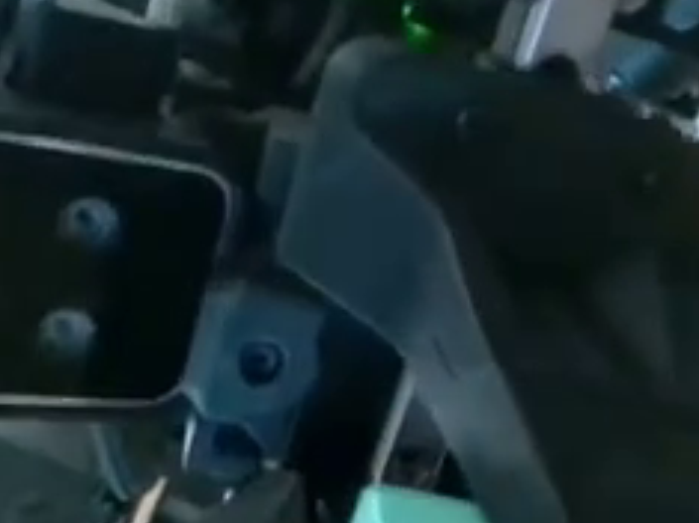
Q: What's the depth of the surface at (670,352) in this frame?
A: Roughly 96 mm from the viewpoint.
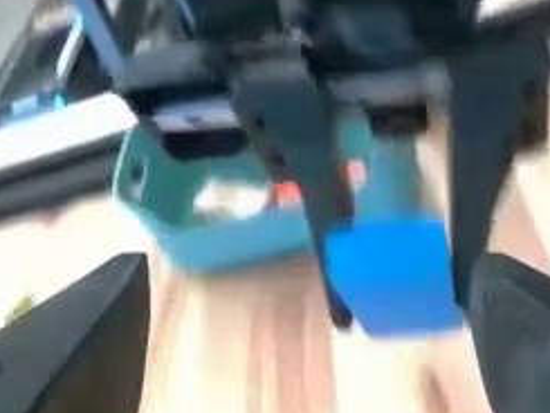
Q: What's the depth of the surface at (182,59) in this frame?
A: Roughly 240 mm from the viewpoint.
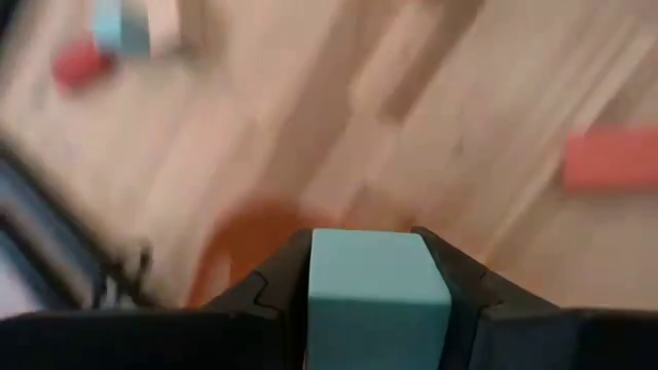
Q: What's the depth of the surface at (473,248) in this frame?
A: Roughly 204 mm from the viewpoint.
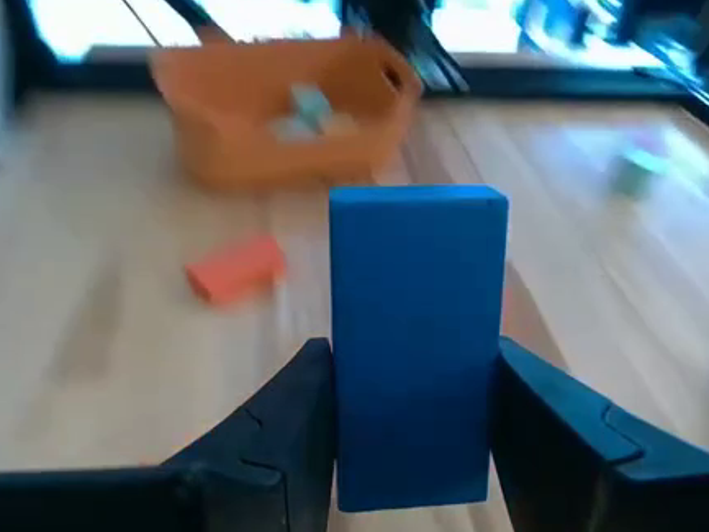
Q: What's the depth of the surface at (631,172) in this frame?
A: Roughly 467 mm from the viewpoint.
